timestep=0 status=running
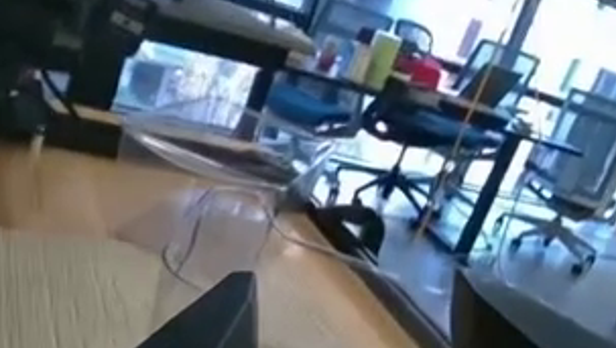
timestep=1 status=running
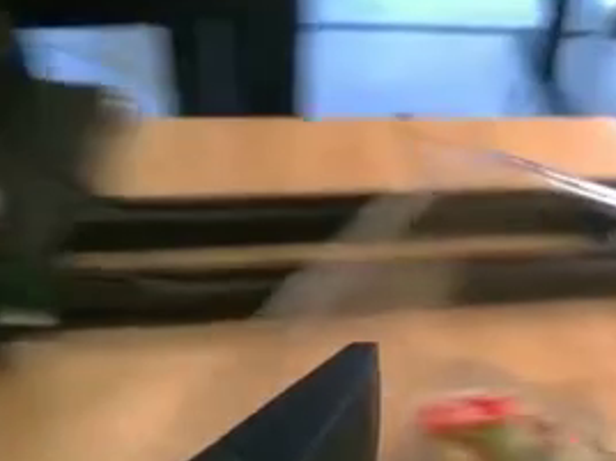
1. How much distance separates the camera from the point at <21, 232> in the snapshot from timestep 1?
Estimated at 0.36 meters.
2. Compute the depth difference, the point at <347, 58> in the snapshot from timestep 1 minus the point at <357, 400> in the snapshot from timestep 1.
2.45 meters farther.
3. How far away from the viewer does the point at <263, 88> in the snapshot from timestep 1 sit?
0.66 meters, roughly.
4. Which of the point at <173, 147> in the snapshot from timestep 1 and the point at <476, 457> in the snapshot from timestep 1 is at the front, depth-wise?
It's the point at <476, 457> in the snapshot from timestep 1.
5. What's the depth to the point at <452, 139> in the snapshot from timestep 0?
The camera is 3.48 meters from the point at <452, 139> in the snapshot from timestep 0.
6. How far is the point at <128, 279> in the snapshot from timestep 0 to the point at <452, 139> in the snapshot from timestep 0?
It's about 3.11 meters.
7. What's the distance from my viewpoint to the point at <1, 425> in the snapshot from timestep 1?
Its depth is about 0.31 meters.
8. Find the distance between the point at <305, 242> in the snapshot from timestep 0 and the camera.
It's roughly 0.72 meters from the lens.
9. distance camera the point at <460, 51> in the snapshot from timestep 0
The camera is 4.01 meters from the point at <460, 51> in the snapshot from timestep 0.
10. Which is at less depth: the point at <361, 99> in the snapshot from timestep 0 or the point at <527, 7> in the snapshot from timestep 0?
The point at <361, 99> in the snapshot from timestep 0 is closest.
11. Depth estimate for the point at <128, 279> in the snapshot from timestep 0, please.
It's about 0.51 meters away.
